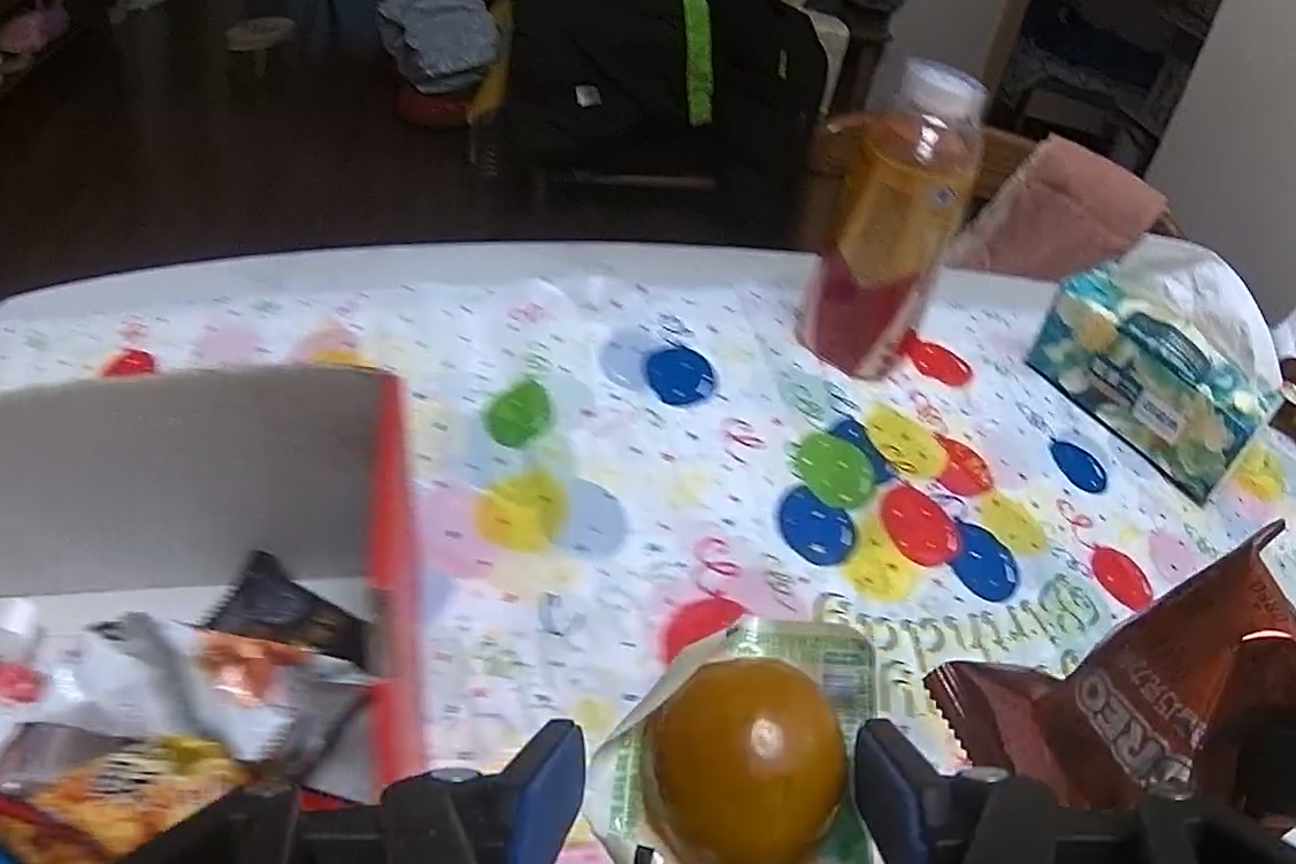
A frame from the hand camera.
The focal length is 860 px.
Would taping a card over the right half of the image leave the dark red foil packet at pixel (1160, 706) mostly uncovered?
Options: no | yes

no

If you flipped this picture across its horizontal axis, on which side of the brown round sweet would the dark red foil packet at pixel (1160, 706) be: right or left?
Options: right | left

right

